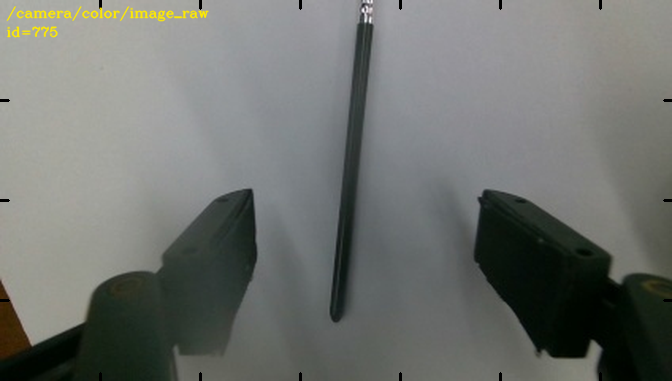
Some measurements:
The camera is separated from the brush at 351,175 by 13.2 centimeters.
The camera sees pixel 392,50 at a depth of 12.7 centimeters.
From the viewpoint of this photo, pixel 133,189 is 14.8 centimeters away.
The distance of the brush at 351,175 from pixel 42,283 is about 15.4 centimeters.
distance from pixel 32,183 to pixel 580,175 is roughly 22.7 centimeters
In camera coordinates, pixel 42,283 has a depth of 16.0 centimeters.
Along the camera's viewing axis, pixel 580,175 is 12.4 centimeters out.
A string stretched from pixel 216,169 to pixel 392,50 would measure 8.4 centimeters.
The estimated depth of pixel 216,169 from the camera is 14.2 centimeters.
